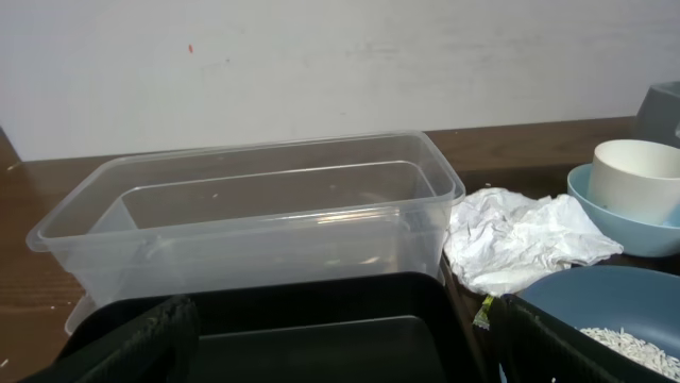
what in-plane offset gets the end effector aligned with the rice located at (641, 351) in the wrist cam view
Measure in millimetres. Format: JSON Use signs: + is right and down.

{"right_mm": 208, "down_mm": 132}

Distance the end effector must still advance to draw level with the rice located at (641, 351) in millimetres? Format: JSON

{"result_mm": 95}

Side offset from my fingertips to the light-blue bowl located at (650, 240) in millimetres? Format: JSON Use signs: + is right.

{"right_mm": 269}

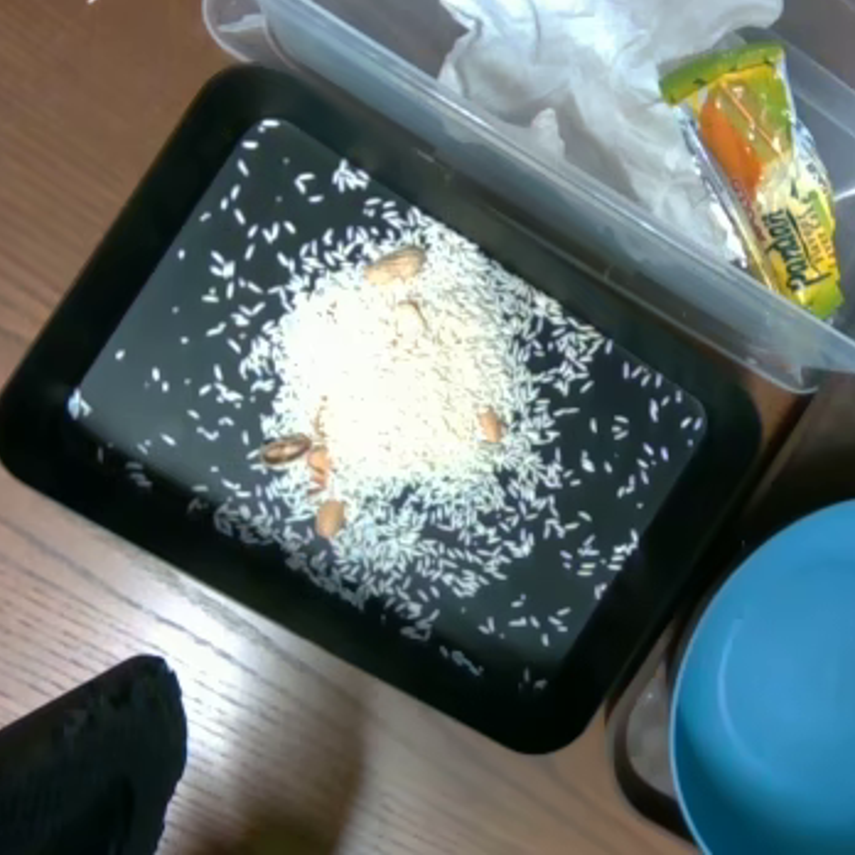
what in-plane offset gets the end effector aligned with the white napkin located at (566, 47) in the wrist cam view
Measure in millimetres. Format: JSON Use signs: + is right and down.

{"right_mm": 10, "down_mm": -64}

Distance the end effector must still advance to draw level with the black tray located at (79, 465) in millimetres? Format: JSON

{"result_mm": 222}

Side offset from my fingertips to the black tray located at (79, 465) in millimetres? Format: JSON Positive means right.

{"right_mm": -197}

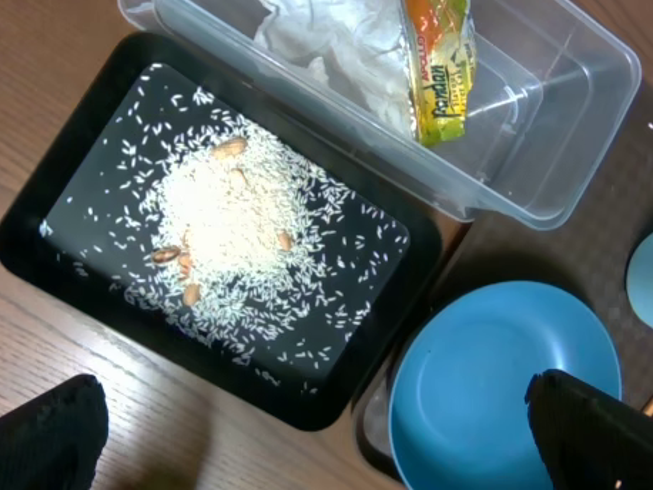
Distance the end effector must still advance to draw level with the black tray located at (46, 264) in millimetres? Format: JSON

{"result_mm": 223}

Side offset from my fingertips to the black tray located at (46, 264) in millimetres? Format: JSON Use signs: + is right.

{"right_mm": -197}

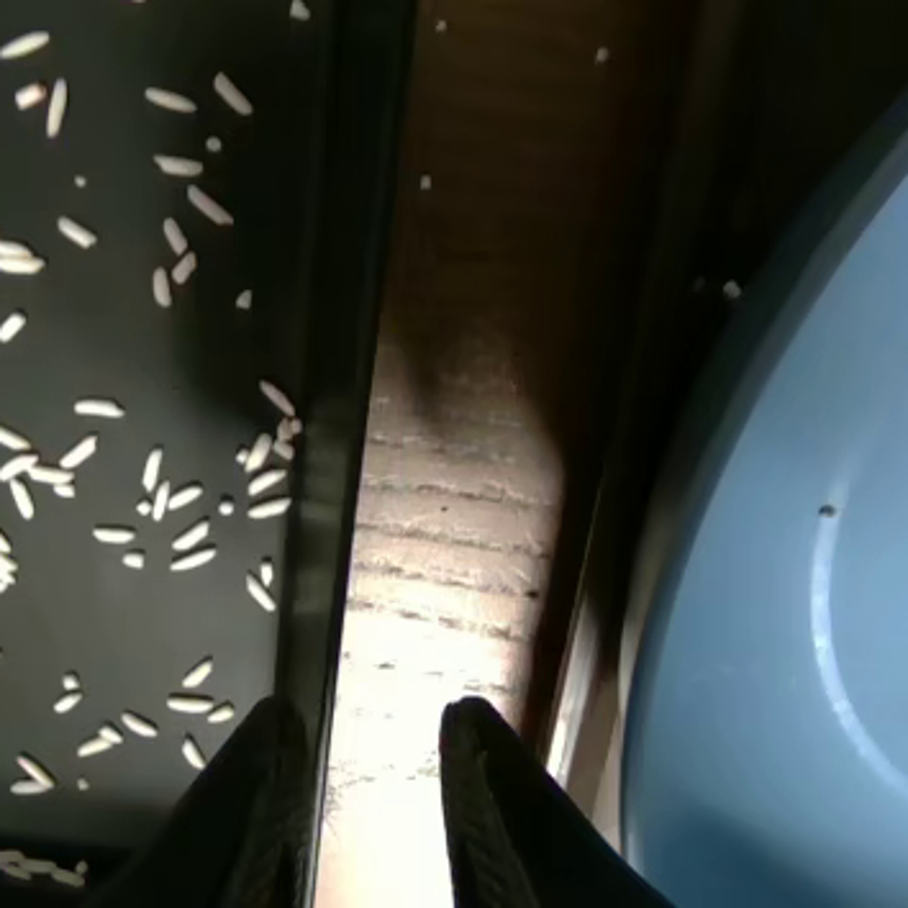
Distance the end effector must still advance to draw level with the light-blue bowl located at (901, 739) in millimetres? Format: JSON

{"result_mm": 30}

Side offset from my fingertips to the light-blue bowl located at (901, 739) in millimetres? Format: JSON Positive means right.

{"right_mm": 89}

